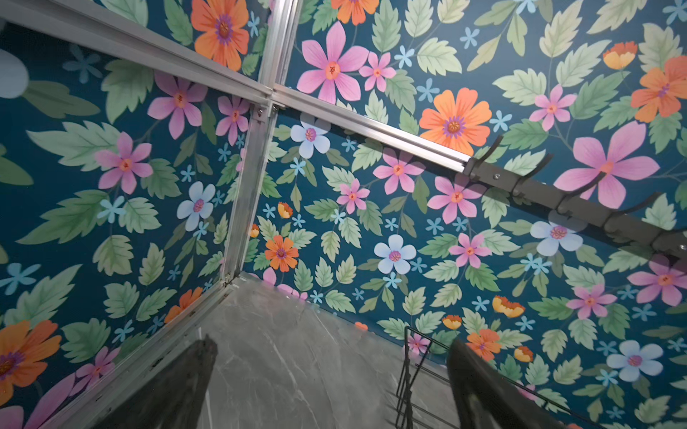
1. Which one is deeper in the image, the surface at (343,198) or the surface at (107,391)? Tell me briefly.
Farther: the surface at (343,198)
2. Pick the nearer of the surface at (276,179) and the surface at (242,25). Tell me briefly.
The surface at (242,25) is closest.
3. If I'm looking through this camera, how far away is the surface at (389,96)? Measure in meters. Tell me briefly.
0.448 meters from the camera.
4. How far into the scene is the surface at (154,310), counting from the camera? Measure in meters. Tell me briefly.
Approximately 0.423 meters.
